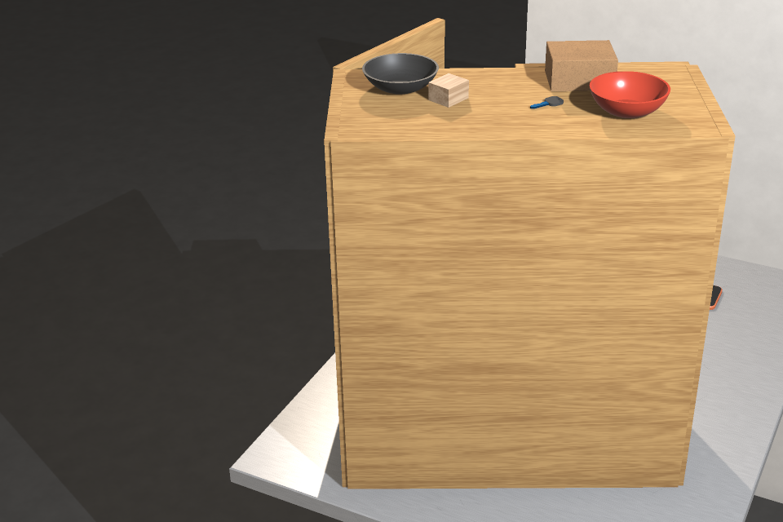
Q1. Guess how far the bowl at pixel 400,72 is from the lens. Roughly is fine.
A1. 1.6 m

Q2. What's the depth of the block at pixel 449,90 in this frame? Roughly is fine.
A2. 1.5 m

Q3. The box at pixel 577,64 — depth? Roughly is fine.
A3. 1.5 m

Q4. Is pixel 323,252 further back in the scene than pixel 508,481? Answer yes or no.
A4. yes

